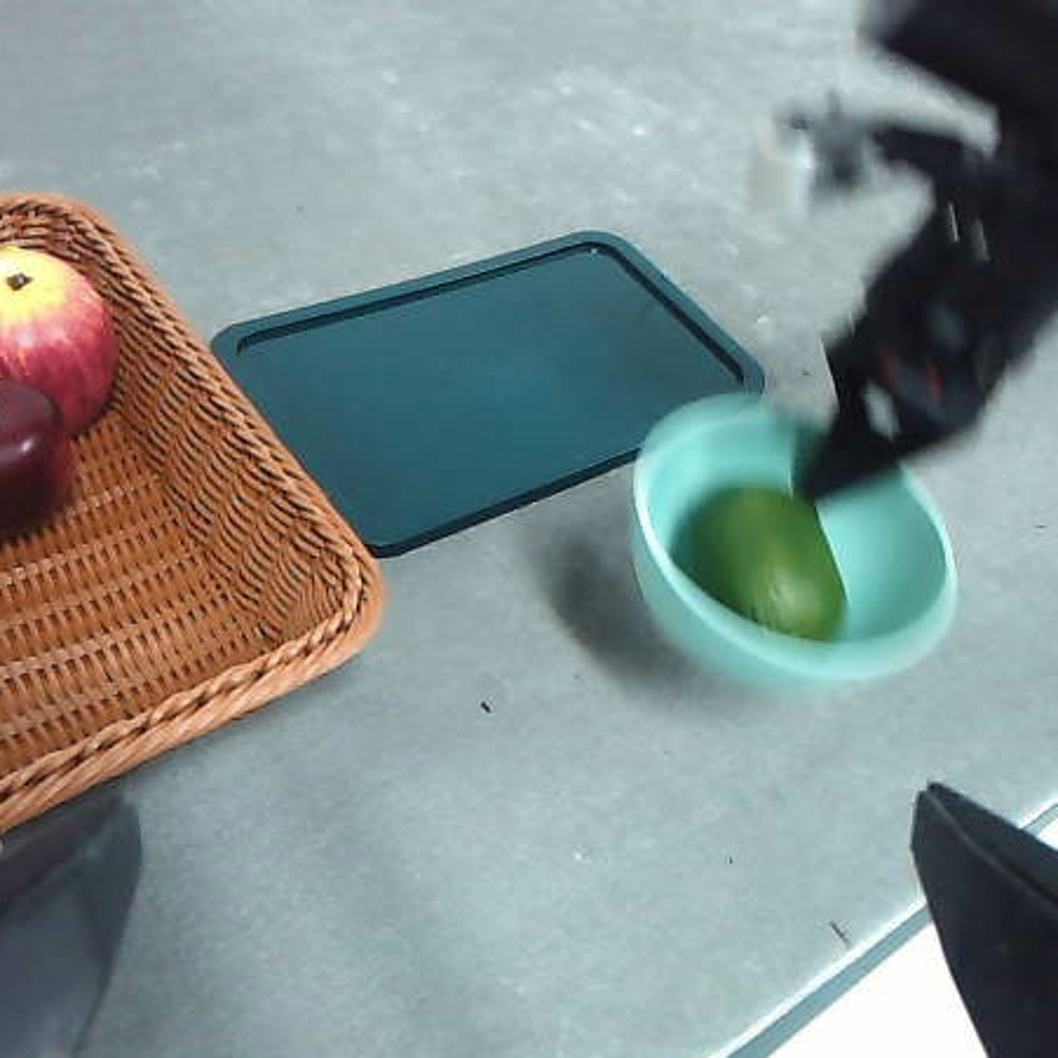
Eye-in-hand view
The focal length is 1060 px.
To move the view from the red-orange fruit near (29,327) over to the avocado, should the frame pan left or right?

right

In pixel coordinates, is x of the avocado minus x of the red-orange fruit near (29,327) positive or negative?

positive

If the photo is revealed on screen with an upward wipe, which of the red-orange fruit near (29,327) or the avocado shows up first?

the avocado

